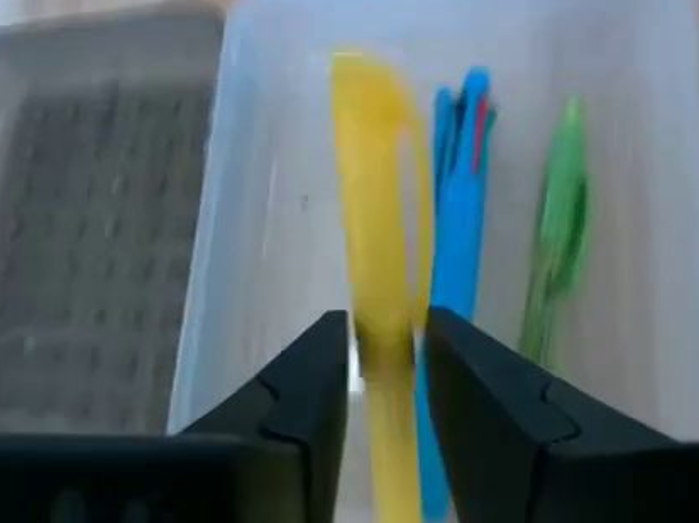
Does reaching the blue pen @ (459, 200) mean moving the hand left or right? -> right
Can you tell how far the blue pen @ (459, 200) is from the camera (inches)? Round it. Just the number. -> 7
